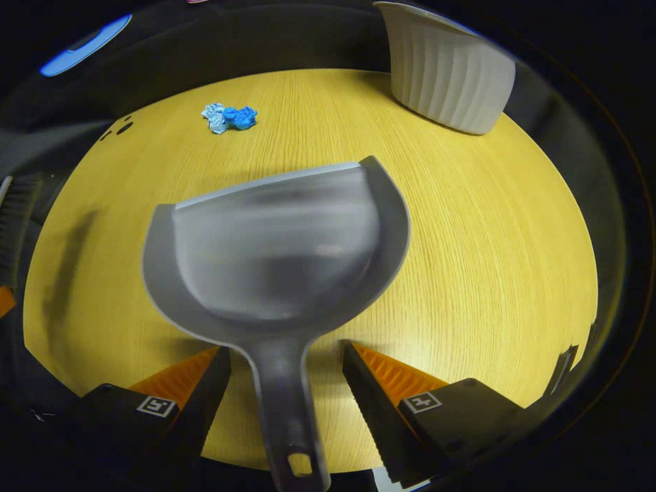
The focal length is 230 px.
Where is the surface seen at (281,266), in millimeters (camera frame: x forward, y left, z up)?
(156, 32, -17)

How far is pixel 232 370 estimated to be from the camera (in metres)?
0.127

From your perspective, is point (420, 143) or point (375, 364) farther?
point (420, 143)

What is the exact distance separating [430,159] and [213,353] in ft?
0.916

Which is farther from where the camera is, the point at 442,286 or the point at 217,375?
the point at 442,286

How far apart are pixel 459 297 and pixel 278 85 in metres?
0.437

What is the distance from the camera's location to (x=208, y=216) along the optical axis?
6.65 inches

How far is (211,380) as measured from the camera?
0.289 ft

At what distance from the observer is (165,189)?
0.198 meters

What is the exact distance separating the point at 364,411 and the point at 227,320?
0.367 feet

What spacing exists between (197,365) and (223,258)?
0.092 m

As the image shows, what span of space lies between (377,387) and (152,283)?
0.511 feet

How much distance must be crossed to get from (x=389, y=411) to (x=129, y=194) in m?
0.344

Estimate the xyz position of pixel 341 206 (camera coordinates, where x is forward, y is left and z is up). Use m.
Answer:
(0.173, -0.011, 0.035)

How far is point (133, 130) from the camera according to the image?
27.9 cm

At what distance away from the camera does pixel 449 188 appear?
0.196m

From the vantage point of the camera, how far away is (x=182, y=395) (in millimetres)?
65

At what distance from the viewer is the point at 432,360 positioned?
0.133 meters

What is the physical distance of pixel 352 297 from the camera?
144 mm

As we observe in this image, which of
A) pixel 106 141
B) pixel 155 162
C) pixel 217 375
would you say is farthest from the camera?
pixel 106 141

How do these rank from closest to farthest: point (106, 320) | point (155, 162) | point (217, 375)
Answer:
point (217, 375) < point (106, 320) < point (155, 162)

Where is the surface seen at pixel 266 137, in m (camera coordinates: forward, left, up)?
(0.227, 0.065, 0.144)
